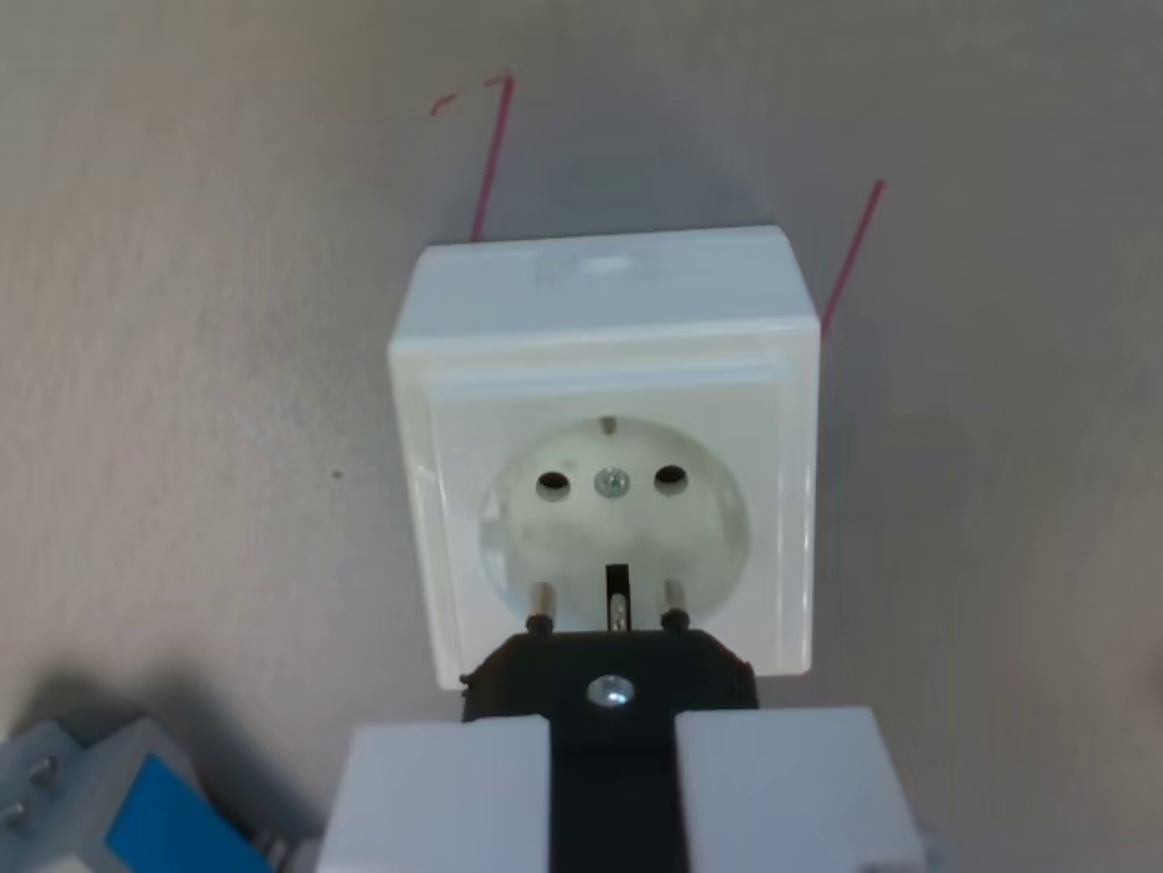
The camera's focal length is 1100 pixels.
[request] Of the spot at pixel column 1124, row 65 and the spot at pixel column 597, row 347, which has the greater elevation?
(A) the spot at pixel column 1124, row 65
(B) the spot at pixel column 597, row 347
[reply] (B)
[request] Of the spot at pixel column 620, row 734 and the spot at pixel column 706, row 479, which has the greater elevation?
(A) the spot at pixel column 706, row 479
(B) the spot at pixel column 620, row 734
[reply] (B)
